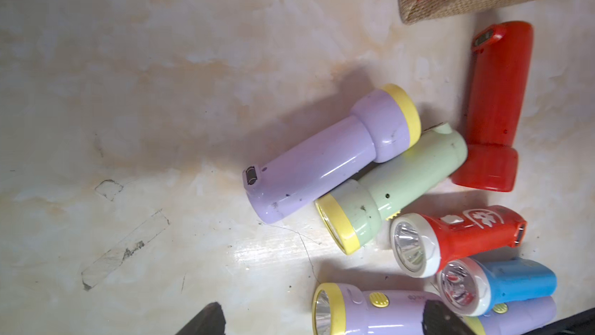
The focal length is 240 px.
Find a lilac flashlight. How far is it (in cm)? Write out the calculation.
Position in the image: (284, 184)
Endpoints: (251, 204), (414, 105)
Size in pixels = sqrt((414 - 251)^2 + (204 - 105)^2) = 191 px
Physical size: about 11.7 cm
Distance = focal length * physical size / size in pixels = 240 * 11.7 / 191 = 14.7 cm
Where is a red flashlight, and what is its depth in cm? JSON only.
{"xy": [501, 47], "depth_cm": 17.9}
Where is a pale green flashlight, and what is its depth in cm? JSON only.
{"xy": [362, 202], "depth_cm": 15.7}
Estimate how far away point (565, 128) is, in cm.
25.2
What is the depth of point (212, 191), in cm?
17.0
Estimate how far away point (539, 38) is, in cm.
22.1
